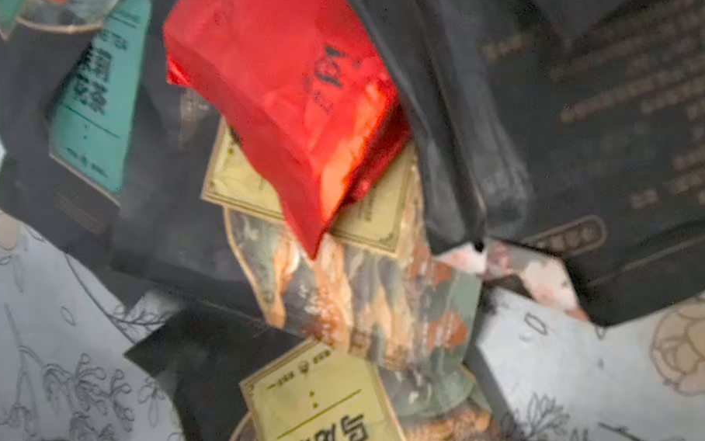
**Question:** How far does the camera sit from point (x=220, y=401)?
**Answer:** Somewhere near 14.0cm.

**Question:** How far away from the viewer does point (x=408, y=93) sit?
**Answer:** I'd estimate 8.6cm.

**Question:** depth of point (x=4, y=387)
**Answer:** Approximately 19.8cm.

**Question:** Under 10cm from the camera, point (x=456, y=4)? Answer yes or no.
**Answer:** yes

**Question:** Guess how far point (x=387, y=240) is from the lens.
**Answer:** It's roughly 10.4cm from the lens.

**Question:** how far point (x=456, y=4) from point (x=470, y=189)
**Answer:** Roughly 2.7cm.

